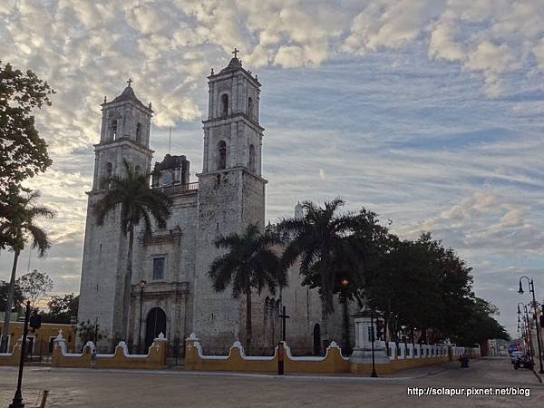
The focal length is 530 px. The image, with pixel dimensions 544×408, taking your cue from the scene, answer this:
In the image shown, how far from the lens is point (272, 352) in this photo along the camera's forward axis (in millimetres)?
42062

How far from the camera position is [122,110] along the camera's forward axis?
4725cm

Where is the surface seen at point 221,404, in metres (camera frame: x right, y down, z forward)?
(-1.17, 4.66, 12.24)

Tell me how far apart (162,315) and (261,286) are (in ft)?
40.9

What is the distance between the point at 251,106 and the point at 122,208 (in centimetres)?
1614

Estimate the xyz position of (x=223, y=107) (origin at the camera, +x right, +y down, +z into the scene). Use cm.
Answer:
(-402, -801, 4372)

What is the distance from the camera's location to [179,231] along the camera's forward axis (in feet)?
141

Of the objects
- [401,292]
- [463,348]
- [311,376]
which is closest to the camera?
[311,376]

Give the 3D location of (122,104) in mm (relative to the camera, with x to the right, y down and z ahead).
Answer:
(-13362, -8894, 47219)

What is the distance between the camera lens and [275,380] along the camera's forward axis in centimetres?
2117

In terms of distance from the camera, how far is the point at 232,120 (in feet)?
138

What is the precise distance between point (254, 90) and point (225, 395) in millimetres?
34200

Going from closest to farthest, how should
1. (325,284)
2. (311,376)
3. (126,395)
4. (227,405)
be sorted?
(227,405) < (126,395) < (311,376) < (325,284)

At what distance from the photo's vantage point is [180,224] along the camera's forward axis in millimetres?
43438

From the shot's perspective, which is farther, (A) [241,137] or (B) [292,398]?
(A) [241,137]

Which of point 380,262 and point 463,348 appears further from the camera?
point 463,348

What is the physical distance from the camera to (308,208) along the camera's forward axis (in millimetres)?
29984

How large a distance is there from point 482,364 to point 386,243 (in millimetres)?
19989

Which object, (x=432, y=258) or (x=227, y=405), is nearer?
(x=227, y=405)

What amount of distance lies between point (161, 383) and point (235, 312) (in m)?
19.2

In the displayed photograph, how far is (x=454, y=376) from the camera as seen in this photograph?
25.6 meters

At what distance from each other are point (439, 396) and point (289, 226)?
53.7ft

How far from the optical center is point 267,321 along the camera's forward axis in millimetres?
42469
